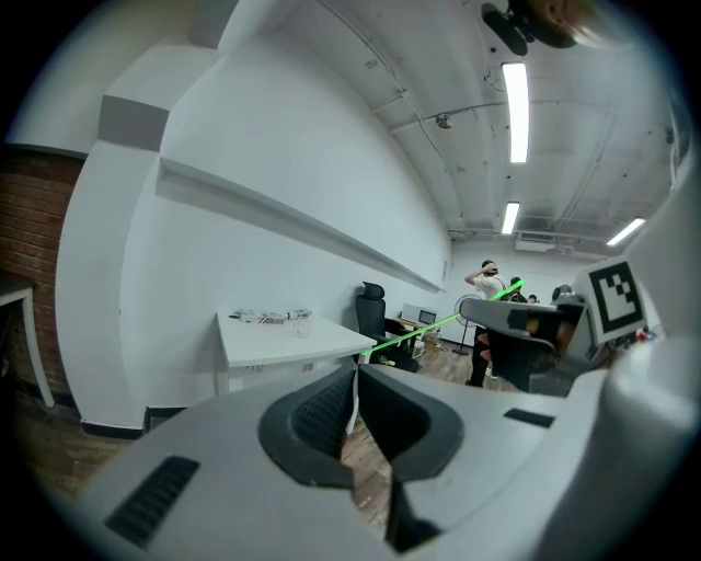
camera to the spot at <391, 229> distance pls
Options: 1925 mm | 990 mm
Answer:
1925 mm
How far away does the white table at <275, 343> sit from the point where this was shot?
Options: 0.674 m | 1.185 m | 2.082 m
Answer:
0.674 m
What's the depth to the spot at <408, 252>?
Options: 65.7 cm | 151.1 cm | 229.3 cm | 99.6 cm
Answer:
229.3 cm
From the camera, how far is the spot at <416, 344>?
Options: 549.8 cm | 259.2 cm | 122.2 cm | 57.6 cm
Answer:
259.2 cm
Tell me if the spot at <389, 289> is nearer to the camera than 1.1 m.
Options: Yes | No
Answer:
No
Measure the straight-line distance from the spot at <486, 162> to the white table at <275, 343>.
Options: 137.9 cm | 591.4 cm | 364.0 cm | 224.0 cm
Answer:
364.0 cm
